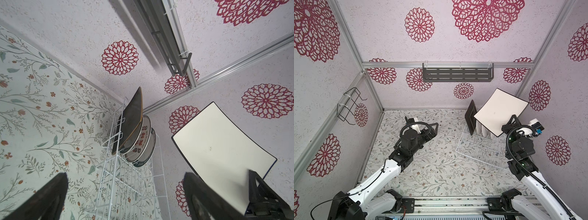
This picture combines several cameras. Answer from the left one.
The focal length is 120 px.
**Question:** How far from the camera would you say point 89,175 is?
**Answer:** 35.9 centimeters

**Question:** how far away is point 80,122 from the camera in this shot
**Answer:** 40.4 centimeters

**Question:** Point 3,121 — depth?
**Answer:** 21.7 centimeters

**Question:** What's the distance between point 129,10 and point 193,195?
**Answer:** 49.7 centimeters

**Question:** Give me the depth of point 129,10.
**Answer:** 41.1 centimeters

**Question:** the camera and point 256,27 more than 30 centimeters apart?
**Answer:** yes

